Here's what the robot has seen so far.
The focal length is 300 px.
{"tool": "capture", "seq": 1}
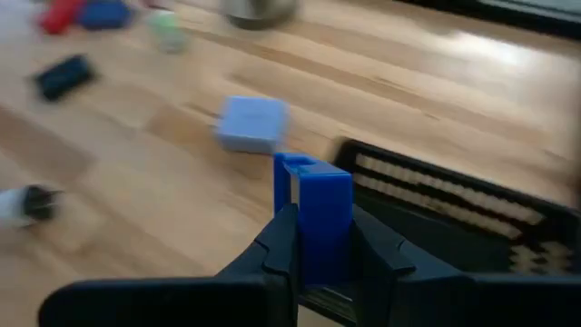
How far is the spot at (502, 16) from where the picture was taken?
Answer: ~30.6 centimeters
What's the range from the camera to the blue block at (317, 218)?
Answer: ~8.6 centimeters
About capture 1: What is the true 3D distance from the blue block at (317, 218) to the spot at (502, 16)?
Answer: ~34.9 centimeters
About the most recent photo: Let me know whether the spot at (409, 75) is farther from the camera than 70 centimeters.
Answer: nope
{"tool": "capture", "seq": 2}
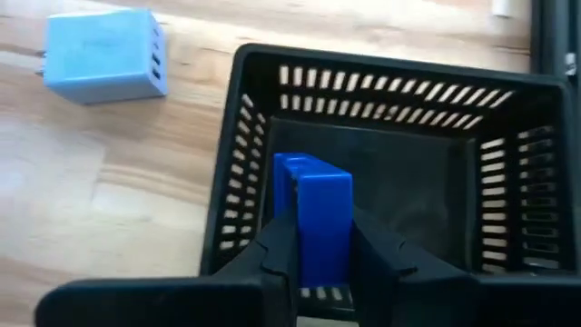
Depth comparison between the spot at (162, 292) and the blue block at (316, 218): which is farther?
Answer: the blue block at (316, 218)
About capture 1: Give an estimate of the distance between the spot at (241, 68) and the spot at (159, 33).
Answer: ~10.3 centimeters
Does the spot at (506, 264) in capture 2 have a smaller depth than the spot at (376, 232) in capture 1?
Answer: nope
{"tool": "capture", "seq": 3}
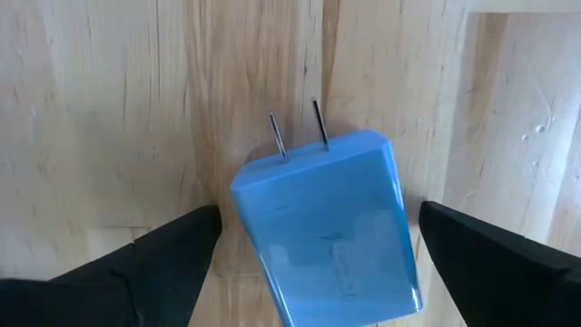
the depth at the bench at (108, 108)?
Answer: ~8.5 centimeters
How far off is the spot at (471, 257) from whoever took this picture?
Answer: ~7.8 centimeters
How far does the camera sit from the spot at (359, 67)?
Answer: ~8.2 centimeters
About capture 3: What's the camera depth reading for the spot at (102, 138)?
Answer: ~8.8 centimeters
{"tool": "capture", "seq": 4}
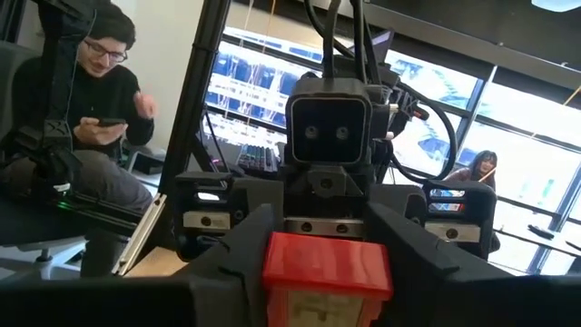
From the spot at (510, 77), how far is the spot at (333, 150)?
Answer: ~387.7 centimeters
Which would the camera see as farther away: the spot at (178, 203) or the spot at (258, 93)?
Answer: the spot at (258, 93)
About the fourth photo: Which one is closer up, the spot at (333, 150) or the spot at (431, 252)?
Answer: the spot at (431, 252)
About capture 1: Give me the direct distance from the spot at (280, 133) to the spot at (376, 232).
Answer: ~18.5 centimeters
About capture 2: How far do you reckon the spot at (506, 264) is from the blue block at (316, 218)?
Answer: ~12.8 centimeters
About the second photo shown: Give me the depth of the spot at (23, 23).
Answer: ~19.1 centimeters
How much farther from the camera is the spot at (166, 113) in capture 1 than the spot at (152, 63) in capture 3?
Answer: 22.4 centimeters
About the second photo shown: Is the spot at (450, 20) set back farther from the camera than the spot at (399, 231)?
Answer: yep
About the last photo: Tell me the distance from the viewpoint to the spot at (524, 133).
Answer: ~327.7 centimeters
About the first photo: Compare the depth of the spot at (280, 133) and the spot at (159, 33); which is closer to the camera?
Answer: the spot at (280, 133)
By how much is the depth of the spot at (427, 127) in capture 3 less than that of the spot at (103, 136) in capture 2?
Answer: 9.1 centimeters
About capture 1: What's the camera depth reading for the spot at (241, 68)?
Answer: ~32.4 centimeters
